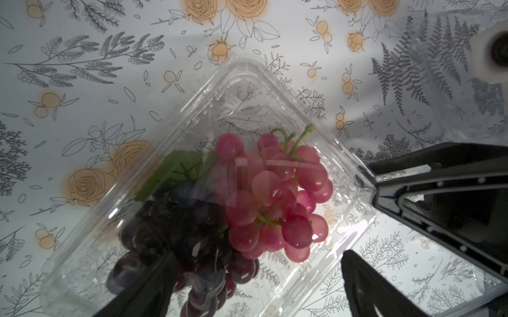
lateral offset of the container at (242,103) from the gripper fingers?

It comes to 0.013 m left.

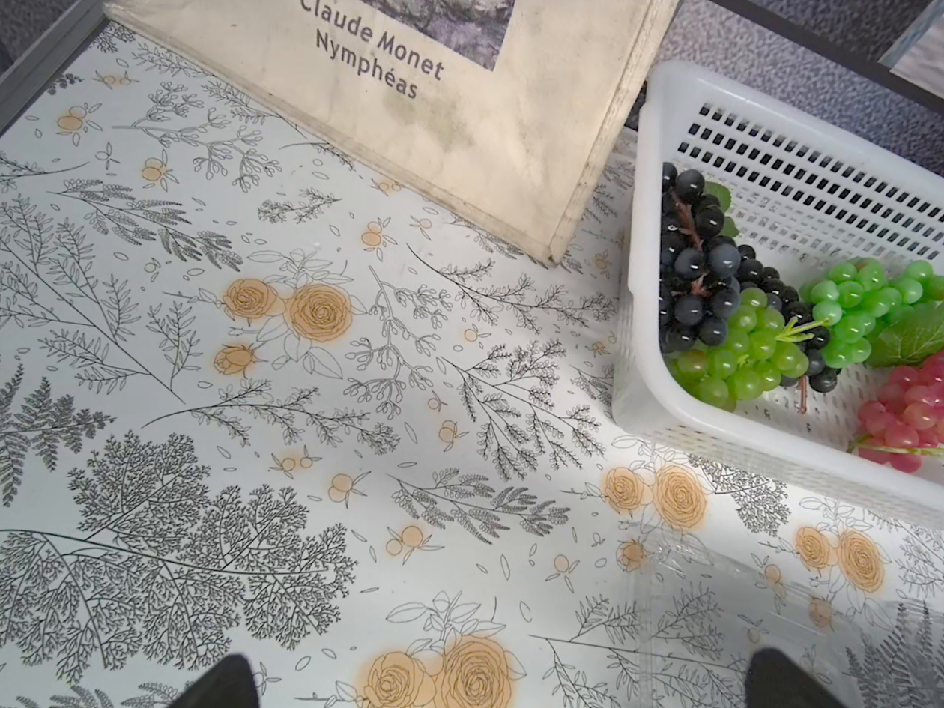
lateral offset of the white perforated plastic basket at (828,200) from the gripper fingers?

It comes to 0.266 m right.

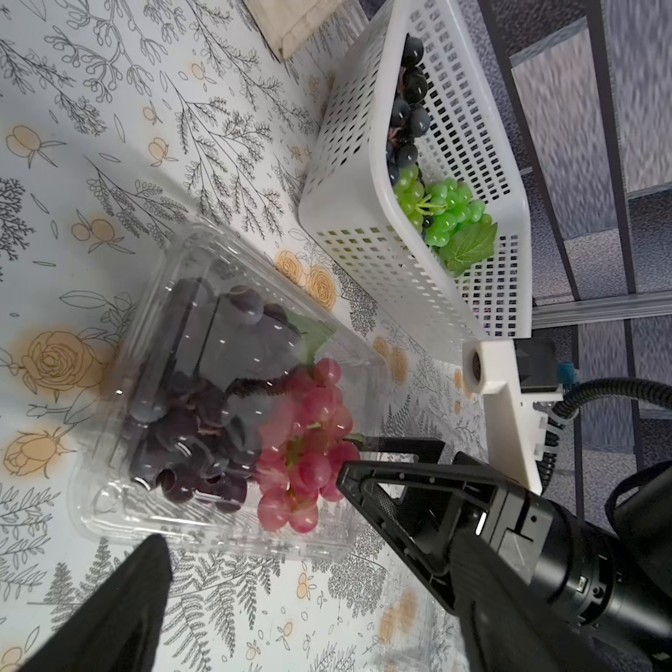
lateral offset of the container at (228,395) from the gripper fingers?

It comes to 0.039 m left.

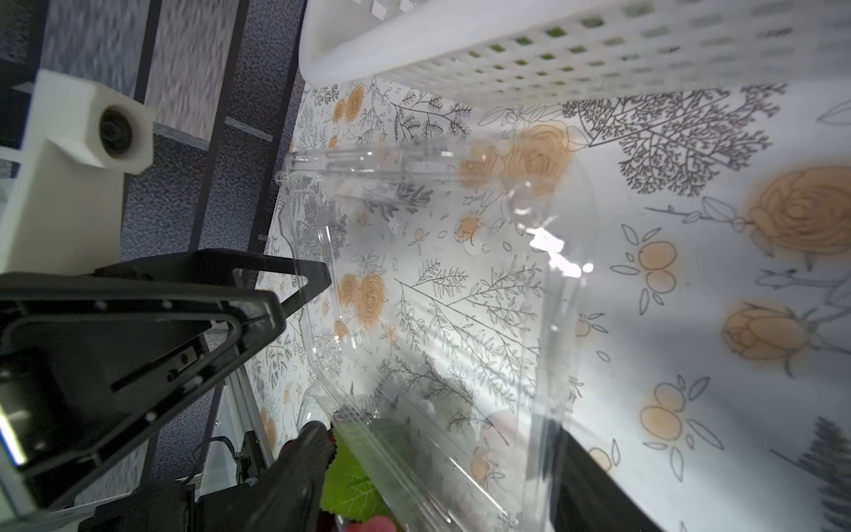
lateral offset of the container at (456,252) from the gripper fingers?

It comes to 0.017 m right.

